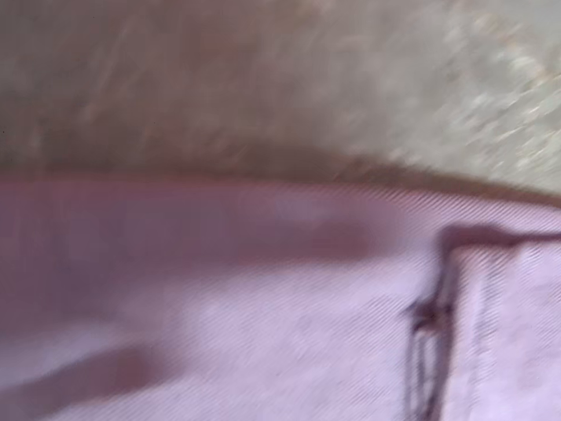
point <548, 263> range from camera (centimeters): 13.5
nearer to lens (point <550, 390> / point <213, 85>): point <213, 85>
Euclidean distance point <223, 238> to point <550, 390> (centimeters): 14.1
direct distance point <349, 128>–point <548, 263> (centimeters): 9.4
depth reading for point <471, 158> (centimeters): 13.3
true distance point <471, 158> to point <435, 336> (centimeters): 6.3
